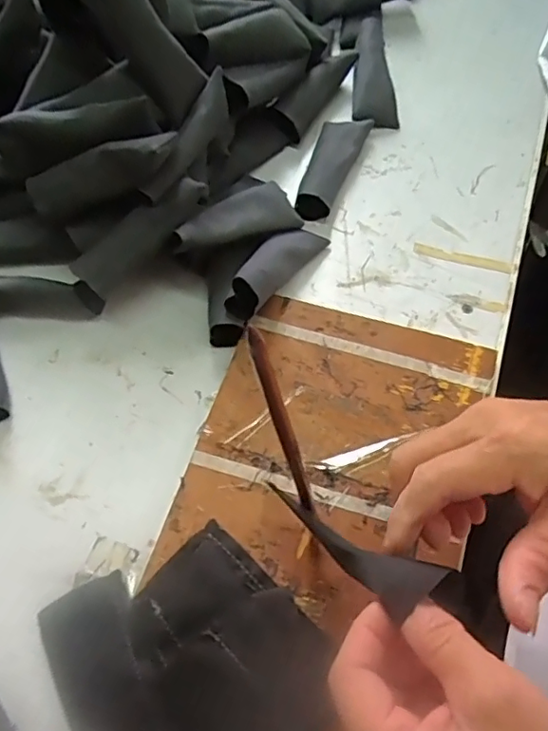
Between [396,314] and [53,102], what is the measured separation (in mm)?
275

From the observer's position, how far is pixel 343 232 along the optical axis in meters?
0.462

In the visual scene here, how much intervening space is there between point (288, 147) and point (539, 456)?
382mm

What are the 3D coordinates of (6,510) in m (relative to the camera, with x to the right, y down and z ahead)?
(-0.174, 0.095, 0.377)

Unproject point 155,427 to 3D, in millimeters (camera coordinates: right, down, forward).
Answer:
(-81, 44, 396)

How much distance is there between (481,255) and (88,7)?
314 mm

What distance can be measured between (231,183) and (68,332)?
0.173m

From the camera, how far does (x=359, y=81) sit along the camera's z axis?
1.688ft

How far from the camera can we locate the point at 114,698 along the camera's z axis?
306 mm

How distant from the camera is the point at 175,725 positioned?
29.7cm

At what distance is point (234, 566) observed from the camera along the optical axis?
33.2cm

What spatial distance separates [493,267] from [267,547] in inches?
10.78

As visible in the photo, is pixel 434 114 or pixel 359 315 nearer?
pixel 359 315

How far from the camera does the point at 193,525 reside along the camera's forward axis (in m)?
0.349

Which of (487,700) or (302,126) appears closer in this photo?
(487,700)

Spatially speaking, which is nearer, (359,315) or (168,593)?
(168,593)

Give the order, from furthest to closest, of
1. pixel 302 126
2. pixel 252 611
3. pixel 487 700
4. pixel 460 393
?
1. pixel 302 126
2. pixel 460 393
3. pixel 252 611
4. pixel 487 700

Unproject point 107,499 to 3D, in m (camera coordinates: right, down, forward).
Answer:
(-0.108, 0.089, 0.374)

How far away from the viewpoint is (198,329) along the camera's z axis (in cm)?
42.7

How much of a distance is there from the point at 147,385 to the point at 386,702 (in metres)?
0.276

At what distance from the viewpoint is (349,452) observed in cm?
36.2

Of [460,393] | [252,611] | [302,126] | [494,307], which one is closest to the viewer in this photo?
[252,611]

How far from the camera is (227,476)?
0.362 m
